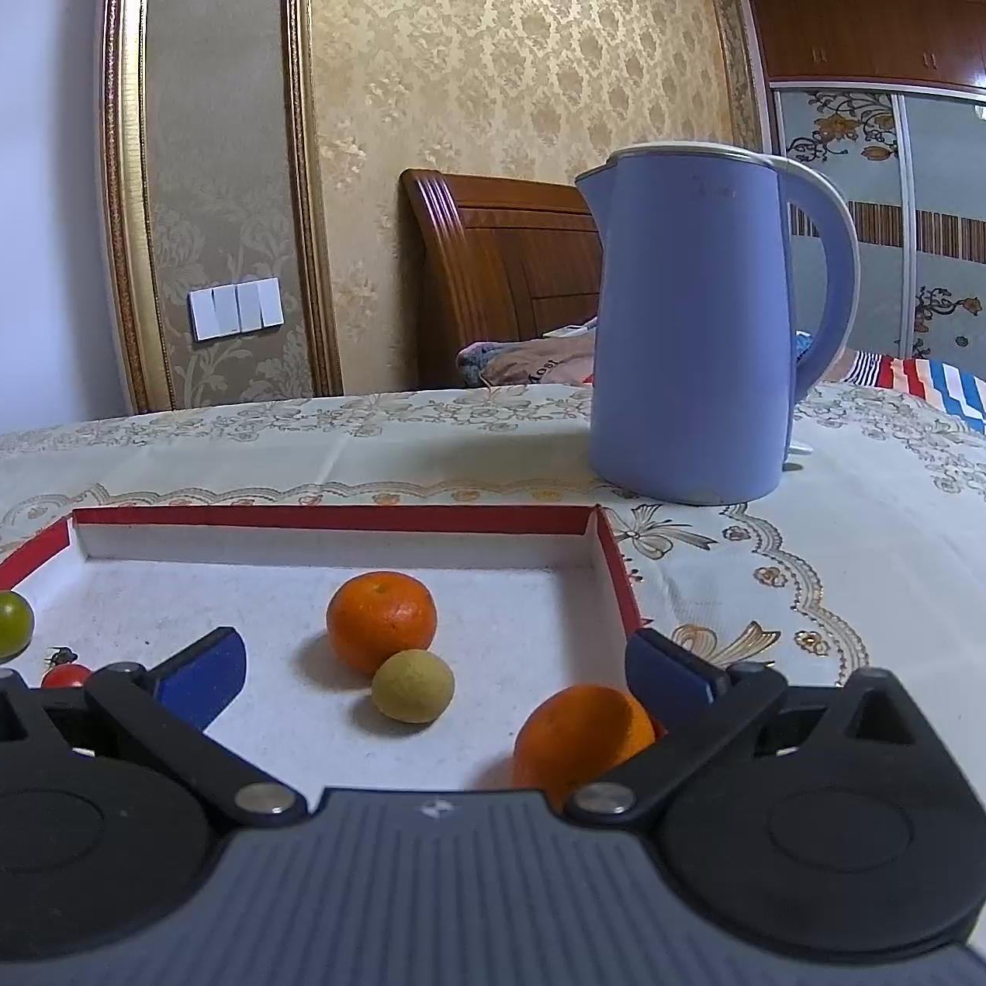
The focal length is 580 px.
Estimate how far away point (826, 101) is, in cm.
212.5
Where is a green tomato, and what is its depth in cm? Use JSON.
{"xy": [5, 617], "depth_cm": 22.5}
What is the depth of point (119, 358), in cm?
87.1
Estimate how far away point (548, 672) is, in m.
0.219
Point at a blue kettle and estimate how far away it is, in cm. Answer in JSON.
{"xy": [699, 376], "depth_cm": 32.7}
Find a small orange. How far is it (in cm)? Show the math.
Location: (380, 614)
Edges: (330, 643), (429, 592)
Size in the image = √((429 - 330)² + (643 - 592)²) = 111 px
Real size ≈ 4.4 cm
Depth = focal length · real size / size in the image = 580 · 4.4 / 111 = 23.0 cm
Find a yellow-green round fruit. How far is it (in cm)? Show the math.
Location: (414, 684)
Edges: (371, 686), (454, 686)
Size in the image = 454 - 371 = 83 px
Real size ≈ 2.9 cm
Depth = focal length · real size / size in the image = 580 · 2.9 / 83 = 20.3 cm
